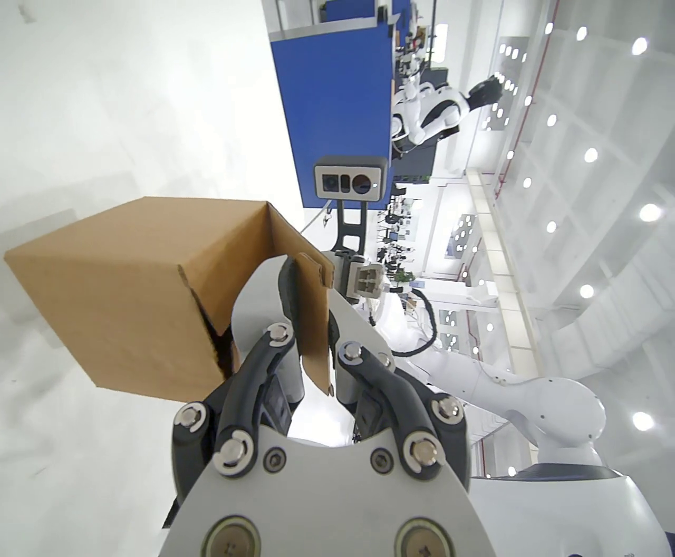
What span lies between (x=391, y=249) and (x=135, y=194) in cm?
740.6

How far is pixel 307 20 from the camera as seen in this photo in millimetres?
1869

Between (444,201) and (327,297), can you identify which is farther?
(444,201)

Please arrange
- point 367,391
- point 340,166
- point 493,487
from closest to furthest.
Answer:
point 367,391
point 340,166
point 493,487

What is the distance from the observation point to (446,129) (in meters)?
1.953

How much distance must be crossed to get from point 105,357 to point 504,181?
8.636 metres

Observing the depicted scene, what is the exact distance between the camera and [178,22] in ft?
0.636

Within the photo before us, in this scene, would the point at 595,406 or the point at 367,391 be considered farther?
the point at 595,406

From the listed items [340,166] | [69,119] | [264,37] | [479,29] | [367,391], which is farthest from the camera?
[479,29]

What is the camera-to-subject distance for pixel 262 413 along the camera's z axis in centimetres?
7.0

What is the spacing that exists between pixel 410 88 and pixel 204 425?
2120mm

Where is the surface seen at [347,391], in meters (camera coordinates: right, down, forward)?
(0.007, 0.037, 0.088)

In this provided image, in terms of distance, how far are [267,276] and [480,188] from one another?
26.640 feet

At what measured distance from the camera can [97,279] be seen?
0.304 ft

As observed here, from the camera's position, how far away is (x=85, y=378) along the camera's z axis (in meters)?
0.164

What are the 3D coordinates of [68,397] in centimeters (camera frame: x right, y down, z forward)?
(-17.3, 7.4, 15.4)

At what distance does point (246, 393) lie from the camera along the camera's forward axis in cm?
6.8

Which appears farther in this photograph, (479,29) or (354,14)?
(479,29)

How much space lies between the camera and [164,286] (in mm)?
90

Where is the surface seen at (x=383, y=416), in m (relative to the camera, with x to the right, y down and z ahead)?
(0.016, 0.038, 0.073)

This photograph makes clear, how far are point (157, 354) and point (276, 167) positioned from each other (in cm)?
34.8

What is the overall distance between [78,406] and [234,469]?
0.621 feet

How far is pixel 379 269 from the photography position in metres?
0.153
